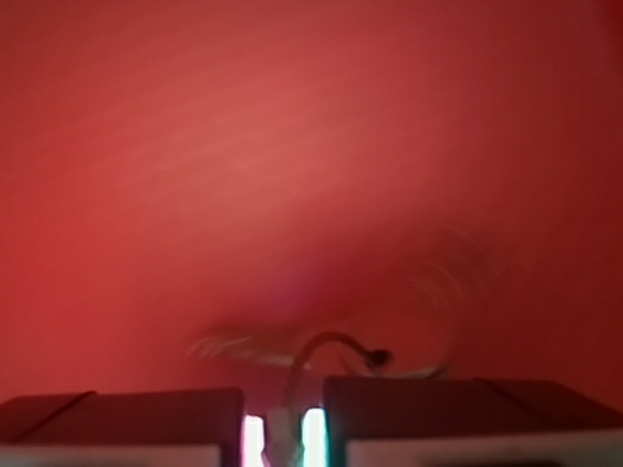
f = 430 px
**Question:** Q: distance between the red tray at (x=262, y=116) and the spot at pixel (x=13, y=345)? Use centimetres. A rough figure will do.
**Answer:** About 10 centimetres.

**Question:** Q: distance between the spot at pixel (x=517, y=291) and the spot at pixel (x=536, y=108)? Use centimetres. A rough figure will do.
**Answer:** About 5 centimetres.

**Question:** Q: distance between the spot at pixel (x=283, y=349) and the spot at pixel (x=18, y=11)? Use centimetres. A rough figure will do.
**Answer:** About 12 centimetres.

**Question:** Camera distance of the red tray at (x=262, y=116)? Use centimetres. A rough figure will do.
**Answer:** About 11 centimetres.

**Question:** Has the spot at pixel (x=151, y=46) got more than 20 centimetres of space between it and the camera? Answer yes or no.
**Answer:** No.

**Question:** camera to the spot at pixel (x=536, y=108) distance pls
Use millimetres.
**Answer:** About 118 millimetres.

